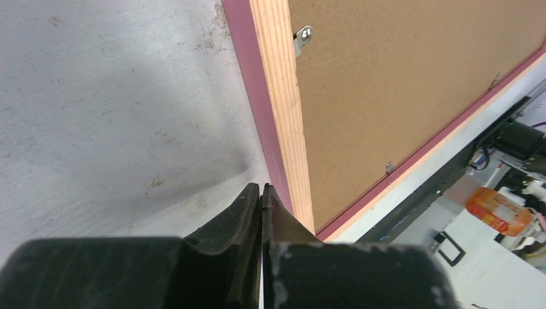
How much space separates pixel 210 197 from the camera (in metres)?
0.155

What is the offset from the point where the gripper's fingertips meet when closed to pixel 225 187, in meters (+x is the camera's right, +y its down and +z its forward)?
(-0.021, -0.001, 0.008)

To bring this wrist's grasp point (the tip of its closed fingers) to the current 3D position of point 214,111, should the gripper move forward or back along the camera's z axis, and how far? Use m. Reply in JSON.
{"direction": "back", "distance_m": 0.024}

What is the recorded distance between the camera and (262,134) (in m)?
0.147

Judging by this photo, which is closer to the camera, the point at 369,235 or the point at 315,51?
the point at 315,51

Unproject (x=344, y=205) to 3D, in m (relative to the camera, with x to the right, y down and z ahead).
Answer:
(0.074, 0.047, 0.280)

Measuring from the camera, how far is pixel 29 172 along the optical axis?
0.093 meters

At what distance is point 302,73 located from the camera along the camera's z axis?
0.147 metres

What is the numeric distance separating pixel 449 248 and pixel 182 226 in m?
2.629

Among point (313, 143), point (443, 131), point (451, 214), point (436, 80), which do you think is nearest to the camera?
point (313, 143)

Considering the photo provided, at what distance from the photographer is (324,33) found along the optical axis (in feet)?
0.462

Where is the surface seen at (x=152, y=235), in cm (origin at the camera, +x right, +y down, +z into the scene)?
(-6.3, 4.2, 14.8)

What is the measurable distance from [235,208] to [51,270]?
0.244ft

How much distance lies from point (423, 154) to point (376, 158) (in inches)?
4.02

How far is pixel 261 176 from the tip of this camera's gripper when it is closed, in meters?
0.024

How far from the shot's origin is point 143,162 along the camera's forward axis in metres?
0.118

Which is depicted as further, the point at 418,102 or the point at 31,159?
the point at 418,102

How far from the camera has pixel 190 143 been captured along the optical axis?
0.127m

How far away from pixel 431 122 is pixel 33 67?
0.334 m

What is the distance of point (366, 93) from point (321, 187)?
8.2 centimetres

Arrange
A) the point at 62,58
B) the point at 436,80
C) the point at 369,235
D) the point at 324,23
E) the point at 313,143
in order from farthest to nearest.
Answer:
1. the point at 369,235
2. the point at 436,80
3. the point at 313,143
4. the point at 324,23
5. the point at 62,58

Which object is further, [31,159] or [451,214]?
[451,214]

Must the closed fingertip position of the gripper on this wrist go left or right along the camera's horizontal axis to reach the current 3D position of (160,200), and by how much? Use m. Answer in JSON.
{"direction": "left", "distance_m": 0.049}

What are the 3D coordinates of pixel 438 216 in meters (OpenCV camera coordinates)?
(0.427, 0.149, 0.704)

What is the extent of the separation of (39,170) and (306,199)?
141mm

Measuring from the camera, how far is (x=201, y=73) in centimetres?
11.2

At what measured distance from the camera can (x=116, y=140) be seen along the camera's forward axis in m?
0.105
